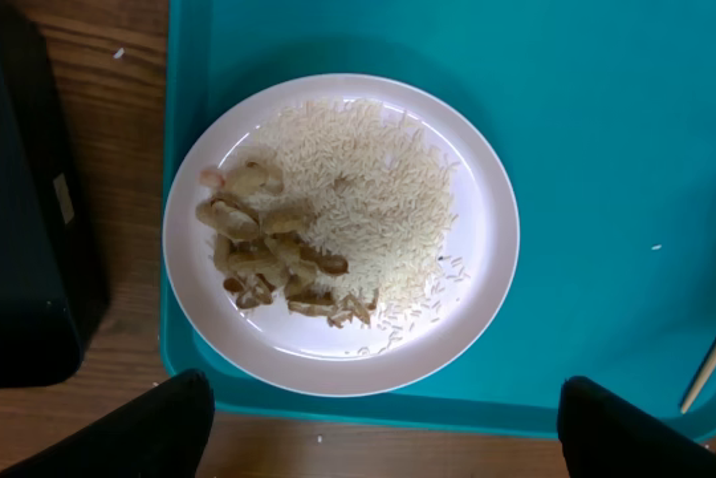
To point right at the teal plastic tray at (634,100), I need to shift five inches right and two inches up.
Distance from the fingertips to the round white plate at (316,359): seven inches.
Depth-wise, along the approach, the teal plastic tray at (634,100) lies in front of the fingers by seven inches.
